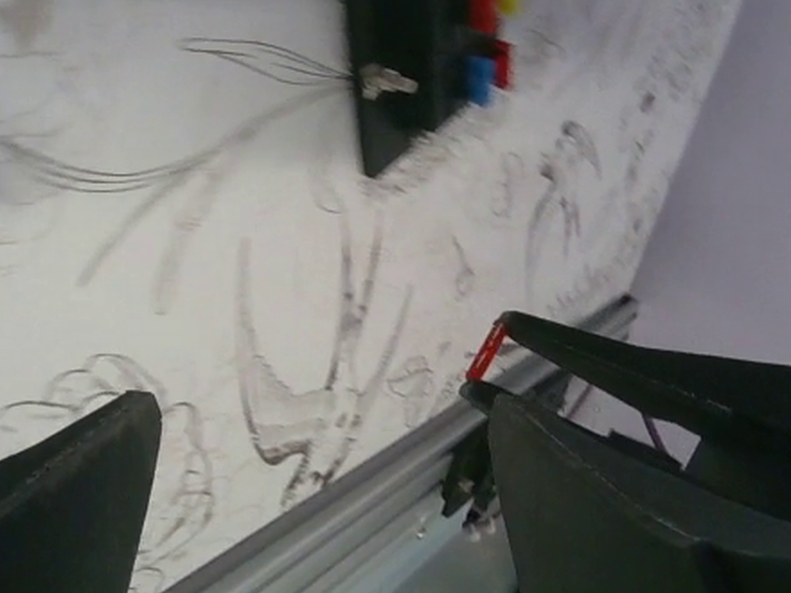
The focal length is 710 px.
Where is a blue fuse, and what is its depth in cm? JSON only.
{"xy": [480, 67], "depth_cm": 26.5}
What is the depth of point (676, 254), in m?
0.721
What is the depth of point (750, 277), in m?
0.688
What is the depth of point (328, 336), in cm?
31.4
